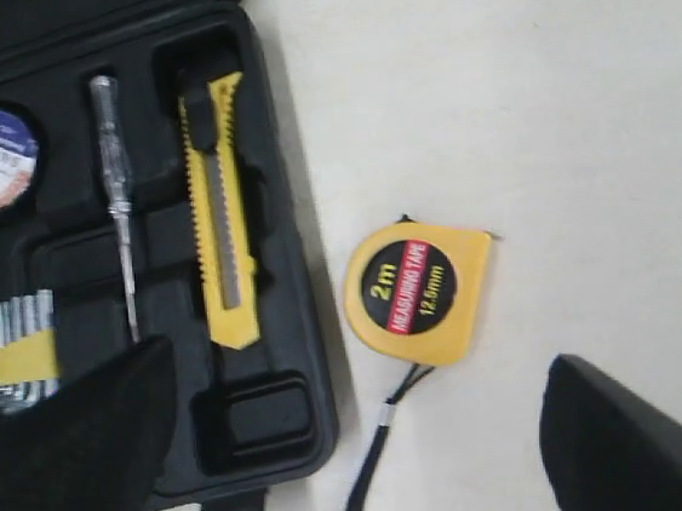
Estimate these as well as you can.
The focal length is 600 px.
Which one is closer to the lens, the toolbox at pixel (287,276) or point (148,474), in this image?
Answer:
Point (148,474).
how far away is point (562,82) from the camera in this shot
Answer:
10.7 inches.
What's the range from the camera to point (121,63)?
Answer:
11.4 inches.
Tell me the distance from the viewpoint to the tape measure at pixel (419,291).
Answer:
10.0 inches.
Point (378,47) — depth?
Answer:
11.5 inches.
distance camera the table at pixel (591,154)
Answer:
10.4 inches.
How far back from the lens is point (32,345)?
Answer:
11.1 inches.
